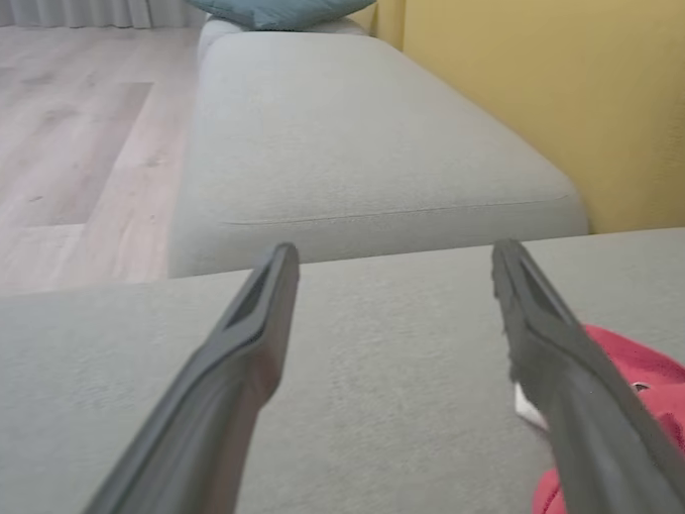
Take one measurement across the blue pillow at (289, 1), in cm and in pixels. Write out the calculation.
Real size ≈ 65.2 cm
Opposite edges: (185, 1), (375, 1)
Size in pixels = 375 − 185 = 190 px
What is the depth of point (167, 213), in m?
1.20
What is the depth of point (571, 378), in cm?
7.2
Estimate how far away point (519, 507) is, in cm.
24.4
